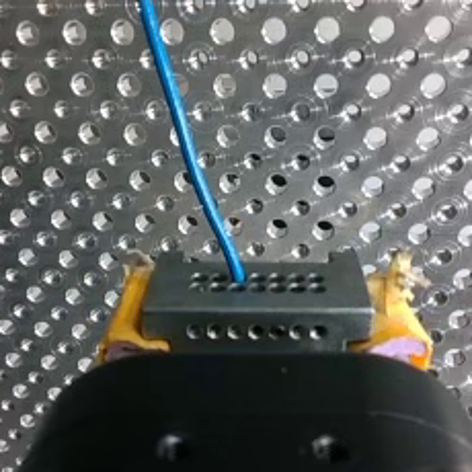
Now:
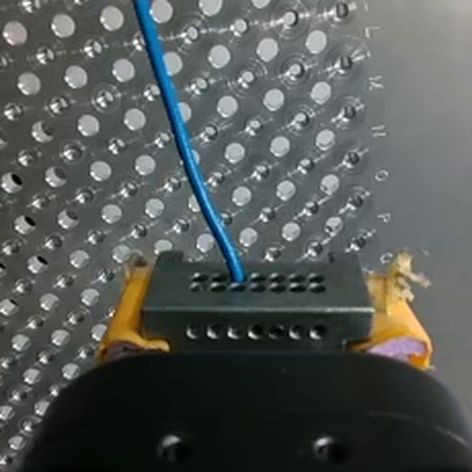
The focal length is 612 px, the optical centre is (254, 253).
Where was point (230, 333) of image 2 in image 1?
moved
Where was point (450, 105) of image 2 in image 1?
out of view
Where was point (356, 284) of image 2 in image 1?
on the gripper
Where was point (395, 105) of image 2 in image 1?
out of view
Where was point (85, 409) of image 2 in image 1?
on the gripper
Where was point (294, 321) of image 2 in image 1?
moved
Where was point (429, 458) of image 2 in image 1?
on the gripper
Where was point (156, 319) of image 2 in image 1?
on the gripper
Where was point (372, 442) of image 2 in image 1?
on the gripper
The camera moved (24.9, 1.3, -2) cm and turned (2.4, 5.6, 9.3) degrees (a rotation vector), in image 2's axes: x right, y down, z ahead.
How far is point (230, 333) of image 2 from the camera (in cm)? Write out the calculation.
In image 1: it moved, so can't triangulate
Depth ≈ 11.9 cm
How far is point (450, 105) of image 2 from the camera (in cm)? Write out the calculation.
In image 1: out of view, so can't triangulate
Depth ≈ 26.1 cm
